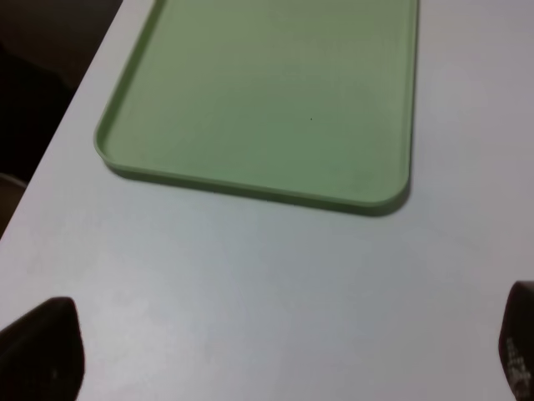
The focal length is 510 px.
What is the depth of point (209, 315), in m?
0.33
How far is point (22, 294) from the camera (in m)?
0.34
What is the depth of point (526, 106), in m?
0.41
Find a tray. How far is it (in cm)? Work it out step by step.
Position in the image: (269, 99)
Edge pixels: (114, 91), (412, 107)
Apparent size = √((412 - 114)² + (107 - 91)²) = 298 px
True size ≈ 24.0 cm
Depth = focal length · true size / apparent size = 510 · 24.0 / 298 = 41.1 cm
